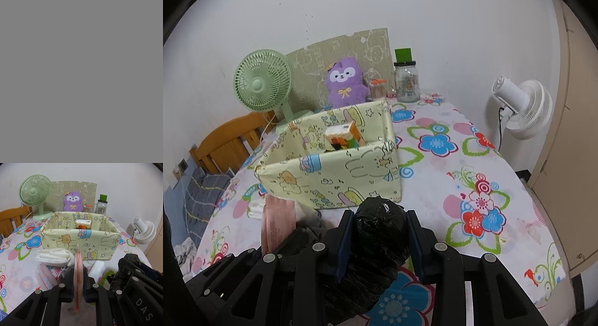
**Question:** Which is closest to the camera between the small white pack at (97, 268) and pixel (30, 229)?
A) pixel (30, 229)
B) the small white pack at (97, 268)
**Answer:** B

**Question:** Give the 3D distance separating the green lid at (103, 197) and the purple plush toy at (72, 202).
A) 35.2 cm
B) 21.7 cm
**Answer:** B

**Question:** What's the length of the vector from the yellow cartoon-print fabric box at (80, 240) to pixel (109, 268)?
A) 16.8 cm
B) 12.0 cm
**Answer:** B

